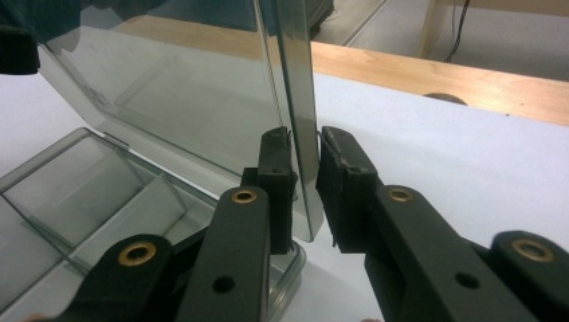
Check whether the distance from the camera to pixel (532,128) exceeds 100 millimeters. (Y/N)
Y.
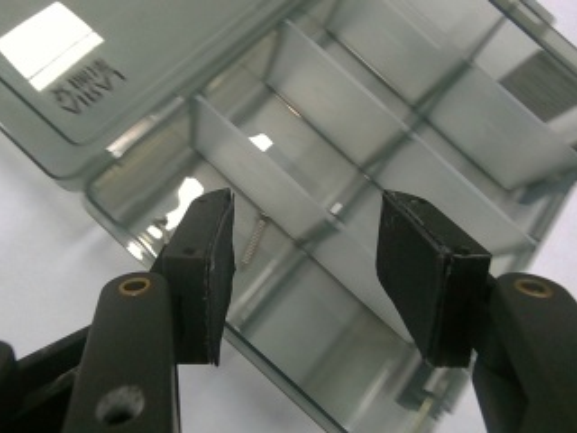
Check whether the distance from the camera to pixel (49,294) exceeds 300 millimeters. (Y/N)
N.
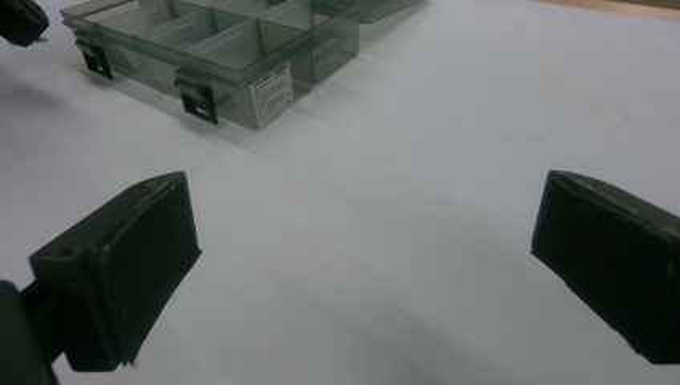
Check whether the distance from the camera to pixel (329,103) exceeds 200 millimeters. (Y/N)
Y.
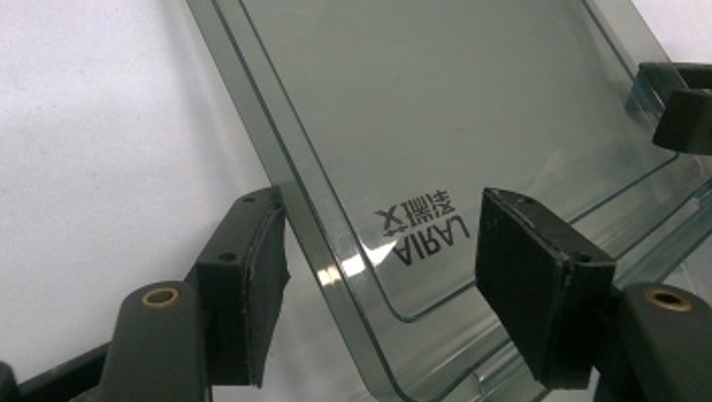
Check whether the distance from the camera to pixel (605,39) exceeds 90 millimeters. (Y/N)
Y.
